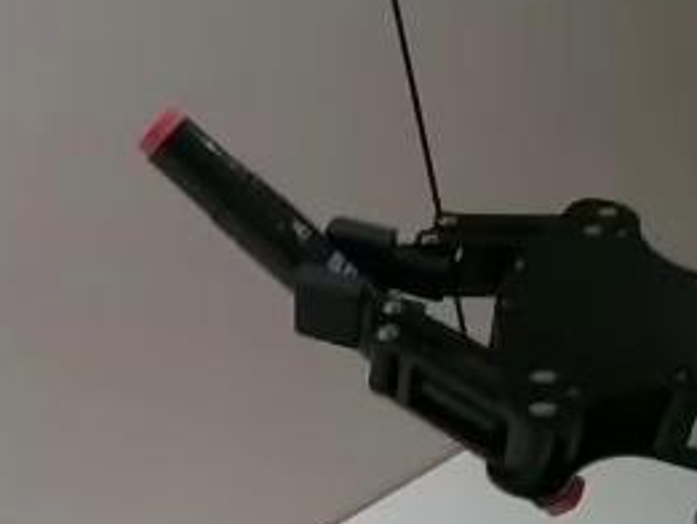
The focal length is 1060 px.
For this image, determine the depth of pixel column 610, row 522. Reply in plain English.
In camera coordinates, pixel column 610, row 522 has a depth of 53.1 centimeters.

Depth estimate for pixel column 457, row 207, please. Reply in plain English.
Pixel column 457, row 207 appears at a camera distance of 58.5 centimeters.

what depth is pixel column 255, row 121 at
Reply in plain English.
Pixel column 255, row 121 is at a depth of 50.6 centimeters.

So how far away from us is pixel column 425, row 367 in this picture? Reply in plain English.
By my estimate, pixel column 425, row 367 is 22.3 centimeters from the camera.

